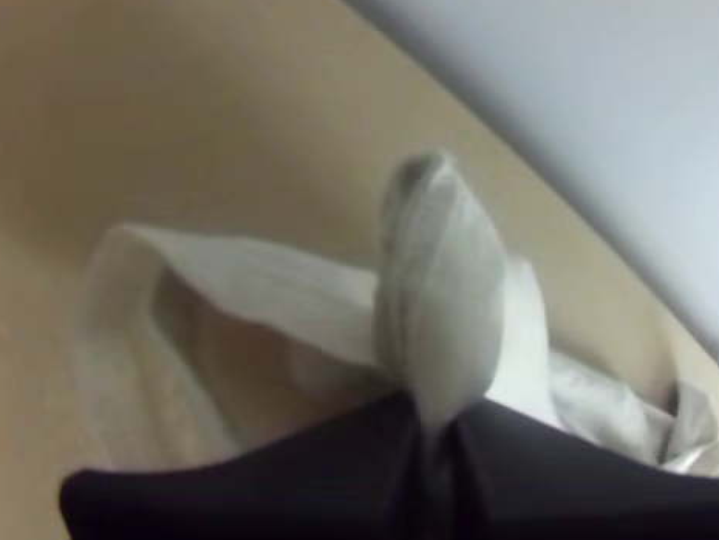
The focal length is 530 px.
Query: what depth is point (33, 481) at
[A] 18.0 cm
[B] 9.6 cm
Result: A
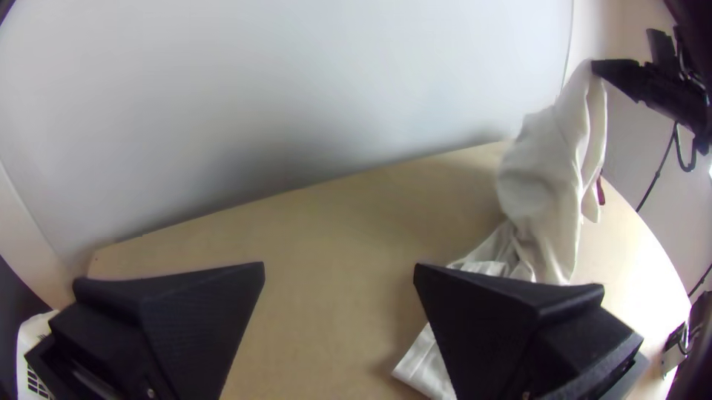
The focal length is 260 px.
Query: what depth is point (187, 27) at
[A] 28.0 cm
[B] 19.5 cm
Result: A
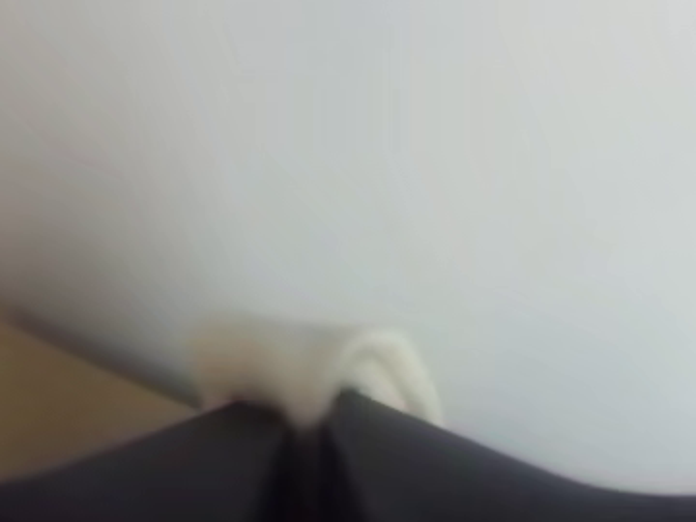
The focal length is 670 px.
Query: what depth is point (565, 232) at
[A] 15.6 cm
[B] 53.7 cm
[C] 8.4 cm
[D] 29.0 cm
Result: B
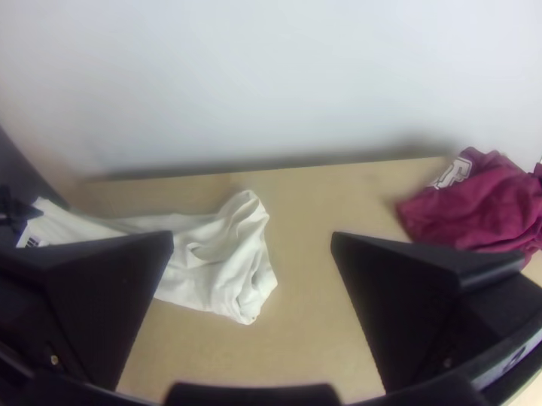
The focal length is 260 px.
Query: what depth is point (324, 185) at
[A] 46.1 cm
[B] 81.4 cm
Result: A
